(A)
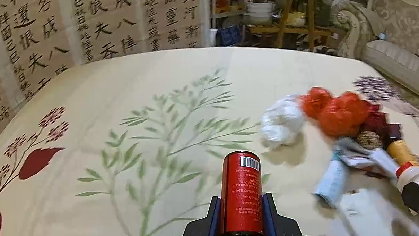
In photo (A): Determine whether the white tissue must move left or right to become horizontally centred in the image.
Left.
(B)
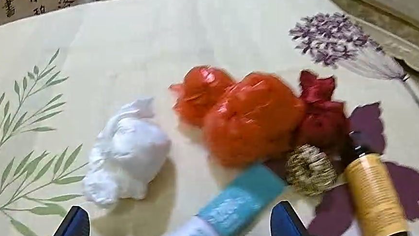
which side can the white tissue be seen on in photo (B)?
Left.
